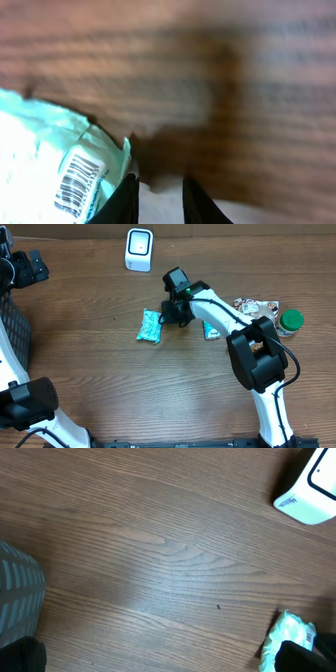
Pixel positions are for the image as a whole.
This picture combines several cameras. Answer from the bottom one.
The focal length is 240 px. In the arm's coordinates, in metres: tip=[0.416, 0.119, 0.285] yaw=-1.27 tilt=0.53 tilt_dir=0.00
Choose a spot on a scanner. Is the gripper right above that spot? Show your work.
Scanner: at (328, 474)
Spot straight below the gripper: (125, 596)
Error right in the picture ≈ 0.295 m
Error up in the picture ≈ 0.186 m
Picture right, in the arm's axes = (cos(yaw), sin(yaw)) = (cos(-1.27), sin(-1.27)) = (0.296, -0.955)
Picture up, in the arm's axes = (-sin(yaw), cos(yaw)) = (0.955, 0.296)
Move = error right × picture right + error up × picture up = 0.295 × (0.296, -0.955) + 0.186 × (0.955, 0.296) = (0.265, -0.227) m
New position = tip + move = (0.416, 0.119) + (0.265, -0.227) = (0.681, -0.108) m
Length of the move = √(0.265² + (-0.227)²) = 0.349 m
Lined up (within 0.02 m)? 0.349 ≥ 0.02, so no
